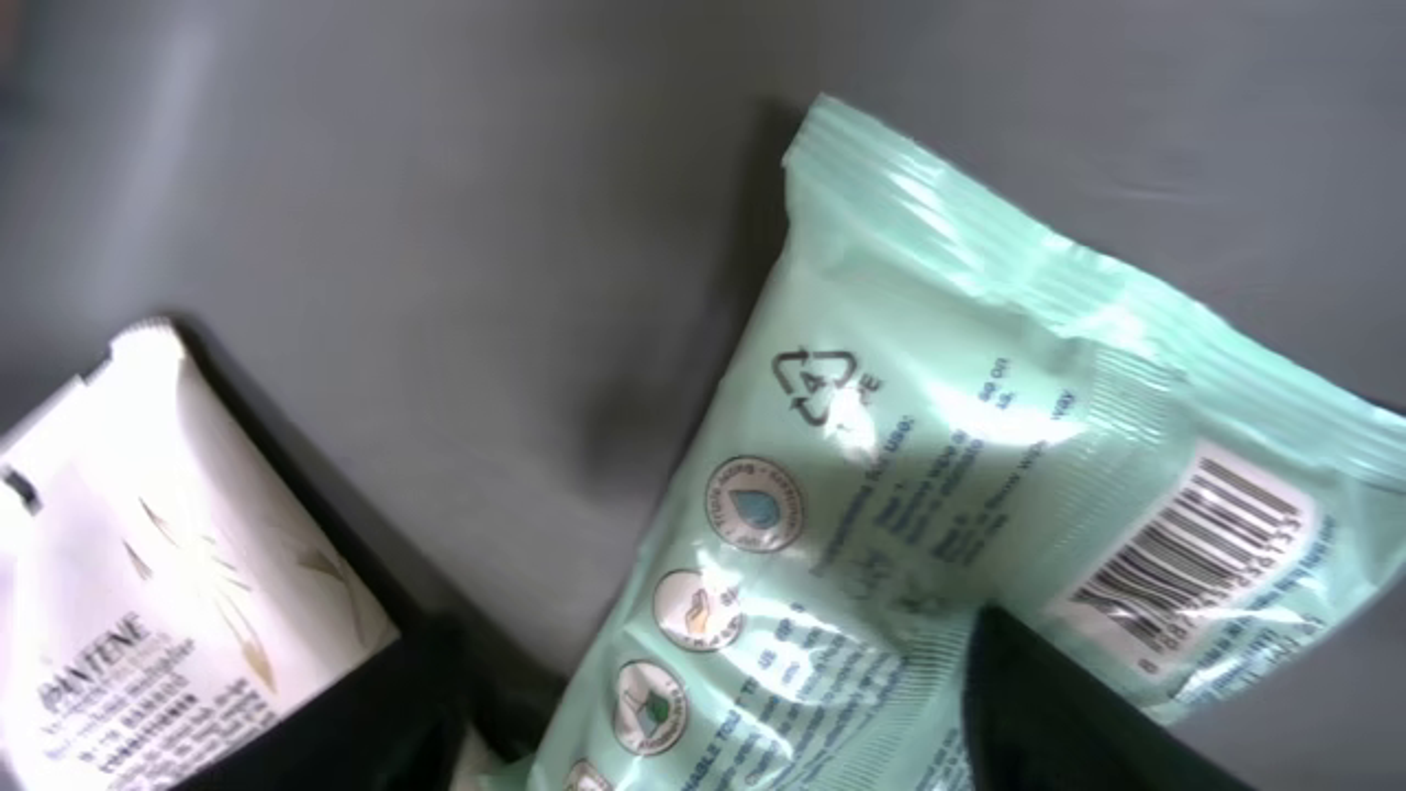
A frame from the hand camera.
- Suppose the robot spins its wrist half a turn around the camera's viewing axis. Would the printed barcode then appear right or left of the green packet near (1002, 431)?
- left
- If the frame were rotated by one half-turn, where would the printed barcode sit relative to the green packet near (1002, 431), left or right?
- left
